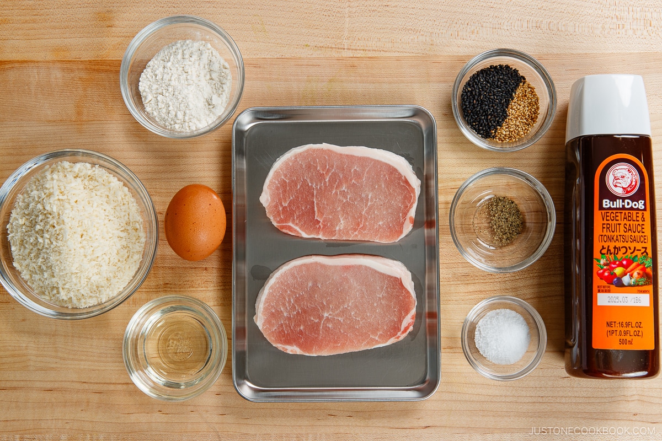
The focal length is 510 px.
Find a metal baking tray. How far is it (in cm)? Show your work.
Pixel: (278, 248)
Opposite edges: (325, 108), (337, 399)
Size in pixels = sqrt((337 - 325)**2 + (399 - 108)**2) = 291 px
True size ~ 21.5 cm
Depth = focal length * true size / size in pixels = 510 * 21.5 / 291 = 37.7 cm
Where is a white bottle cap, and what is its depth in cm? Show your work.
Pixel: (608, 106)
Opposite edges: (568, 111), (646, 102)
Size in pixels = sqrt((646 - 568)**2 + (111 - 102)**2) = 79 px
True size ~ 5.2 cm
Depth = focal length * true size / size in pixels = 510 * 5.2 / 79 = 33.6 cm
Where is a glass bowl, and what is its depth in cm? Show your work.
Pixel: (158, 43)
Opposite edges: (119, 82), (238, 49)
Size in pixels = sqrt((238 - 119)**2 + (82 - 49)**2) = 123 px
True size ~ 9.0 cm
Depth = focal length * true size / size in pixels = 510 * 9.0 / 123 = 37.3 cm
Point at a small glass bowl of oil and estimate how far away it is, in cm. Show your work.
Pixel: (174, 348)
Opposite edges: (149, 394), (199, 301)
Size in pixels = sqrt((199 - 149)**2 + (394 - 301)**2) = 106 px
True size ~ 7.9 cm
Depth = focal length * true size / size in pixels = 510 * 7.9 / 106 = 38.0 cm
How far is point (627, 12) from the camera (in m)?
0.381
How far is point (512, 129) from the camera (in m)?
0.367
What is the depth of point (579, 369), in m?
0.348
